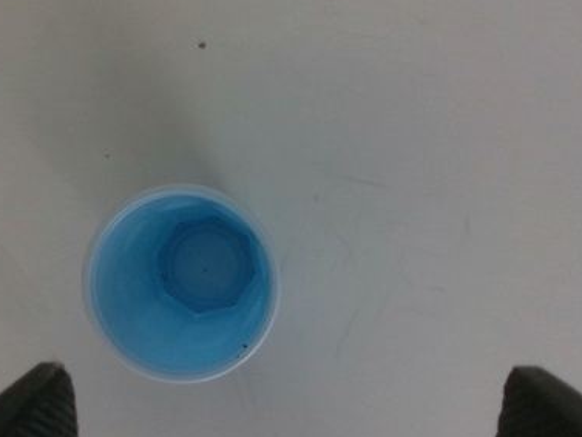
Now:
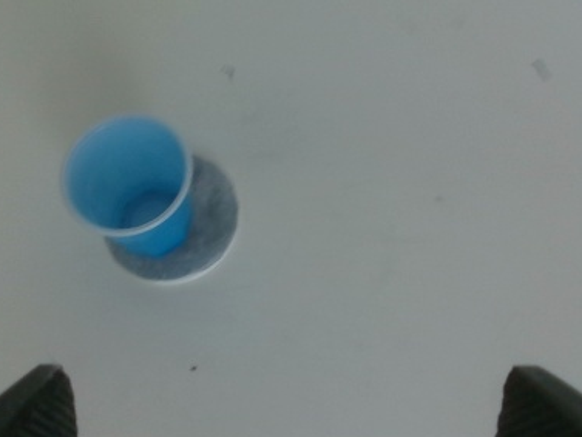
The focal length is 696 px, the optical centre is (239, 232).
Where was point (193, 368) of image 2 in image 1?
[189, 42]
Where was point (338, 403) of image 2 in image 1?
[375, 88]
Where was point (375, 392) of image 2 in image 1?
[423, 75]
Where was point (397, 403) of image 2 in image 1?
[449, 88]
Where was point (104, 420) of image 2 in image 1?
[77, 106]
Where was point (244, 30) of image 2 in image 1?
out of view
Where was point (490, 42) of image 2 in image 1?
out of view
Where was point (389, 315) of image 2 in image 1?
out of view
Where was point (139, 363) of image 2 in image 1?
[119, 35]
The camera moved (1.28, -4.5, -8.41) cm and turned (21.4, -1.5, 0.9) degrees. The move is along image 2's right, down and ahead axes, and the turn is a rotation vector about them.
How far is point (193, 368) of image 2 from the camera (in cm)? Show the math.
Same point in image 1: (189, 42)
Lens distortion: small
Corrected for the turn = (189, 42) rotated by (-21.4, 1.5, -0.9) degrees = (208, 307)
Shift in y = 307 - 368 = -61 px
Pixels from centre = 307 - 232 = 75 px
Depth = (focal length * move down - pixels from centre * move ahead) / shift = (696 * (-4.5) - 75 * (-8.41)) / (-61) = (-3132 - (-630.75)) / (-61) = -2501.25 / (-61) = 41.0 cm
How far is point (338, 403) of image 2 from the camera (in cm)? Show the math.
Same point in image 1: (375, 88)
Lens distortion: small
Corrected for the turn = (375, 88) rotated by (-21.4, 1.5, -0.9) degrees = (393, 349)
Shift in x = 393 - 338 = 55 px
Pixels from centre = 393 - 239 = 154 px
Depth = (focal length * move right - pixels from centre * move ahead) / shift = (696 * 1.28 - 154 * (-8.41)) / 55 = (890.88 - (-1295.14)) / 55 = 2186.02 / 55 = 39.7 cm
